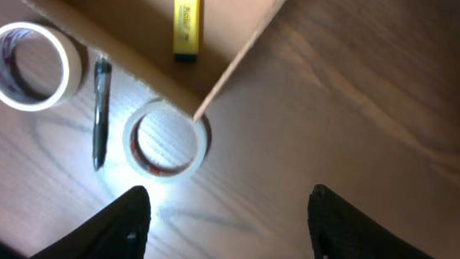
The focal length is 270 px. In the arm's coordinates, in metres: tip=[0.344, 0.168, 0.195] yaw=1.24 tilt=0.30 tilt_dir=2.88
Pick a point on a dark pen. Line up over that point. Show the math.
Dark pen: pixel (102, 67)
Spot straight below the gripper: (232, 115)
Offset right in the image ≈ -0.141 m
Offset up in the image ≈ 0.054 m
Image right, in the arm's axes = (cos(yaw), sin(yaw)) = (cos(1.24), sin(1.24)) = (0.325, 0.946)
Image up, in the arm's axes = (-sin(yaw), cos(yaw)) = (-0.946, 0.325)
Move = offset right × image right + offset up × image up = -0.141 × (0.325, 0.946) + 0.054 × (-0.946, 0.325) = (-0.097, -0.116) m
Target = tip + move = (0.344, 0.168) + (-0.097, -0.116) = (0.247, 0.052) m
Length of the move = √((-0.097)² + (-0.116)²) = 0.151 m
Lined up to begin with (within 0.02 m)? 0.151 ≥ 0.02, so no
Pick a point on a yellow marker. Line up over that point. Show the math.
Yellow marker: pixel (188, 1)
Spot straight below the gripper: (232, 115)
Offset right in the image ≈ -0.043 m
Offset up in the image ≈ 0.117 m
Image right, in the arm's axes = (cos(yaw), sin(yaw)) = (cos(1.24), sin(1.24)) = (0.325, 0.946)
Image up, in the arm's axes = (-sin(yaw), cos(yaw)) = (-0.946, 0.325)
Move = offset right × image right + offset up × image up = -0.043 × (0.325, 0.946) + 0.117 × (-0.946, 0.325) = (-0.125, -0.003) m
Target = tip + move = (0.344, 0.168) + (-0.125, -0.003) = (0.219, 0.165) m
Length of the move = √((-0.125)² + (-0.003)²) = 0.125 m
Lined up to begin with (within 0.02 m)? 0.125 ≥ 0.02, so no
